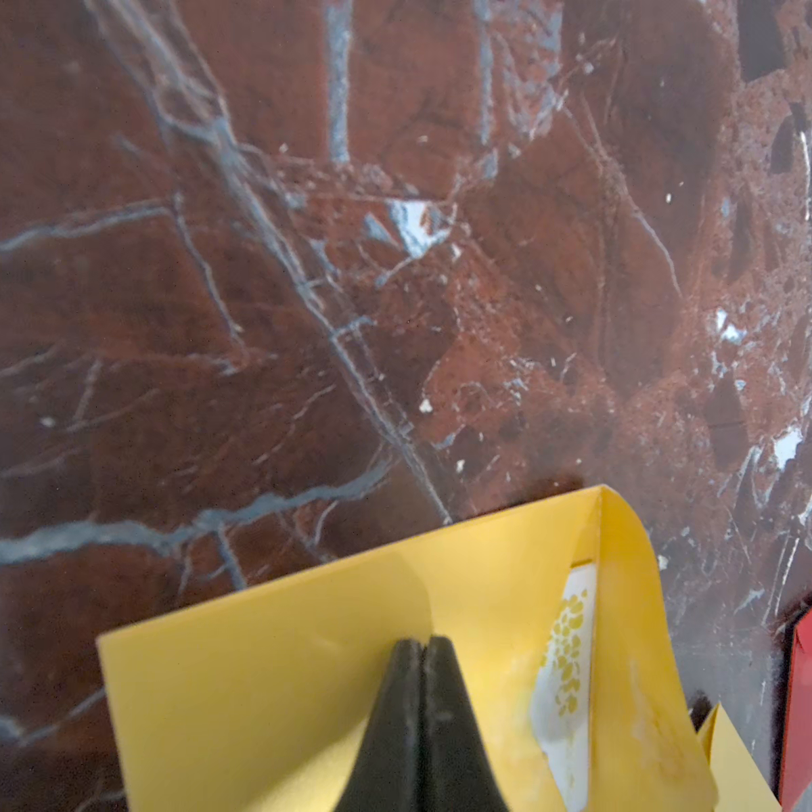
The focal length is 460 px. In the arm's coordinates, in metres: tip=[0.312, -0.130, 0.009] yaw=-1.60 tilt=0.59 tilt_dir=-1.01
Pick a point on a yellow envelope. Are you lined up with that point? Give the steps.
Yellow envelope: pixel (303, 668)
Going straight down, the gripper lands at: (411, 648)
Offset right in the image ≈ -0.024 m
Offset up in the image ≈ 0.006 m (measured in the arm's xy plane; from this camera angle, the point appears below the landing spot)
Image right, in the arm's axes = (cos(yaw), sin(yaw)) = (cos(-1.60), sin(-1.60)) = (-0.029, -1.000)
Image up, in the arm's axes = (-sin(yaw), cos(yaw)) = (1.000, -0.029)
Move = offset right · image right + offset up · image up = -0.024 · (-0.029, -1.000) + 0.006 · (1.000, -0.029) = (0.007, 0.024) m
New position = tip + move = (0.312, -0.130) + (0.007, 0.024) = (0.319, -0.106) m
Distance to move = √(0.007² + 0.024²) = 0.025 m
Lined up (within 0.02 m)? 0.025 ≥ 0.02, so no
